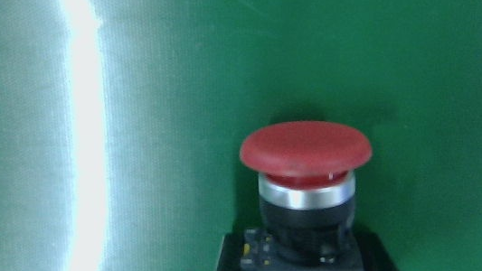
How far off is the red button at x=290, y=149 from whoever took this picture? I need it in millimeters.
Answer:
128 millimeters
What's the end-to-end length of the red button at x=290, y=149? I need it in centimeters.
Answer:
4.0 centimeters
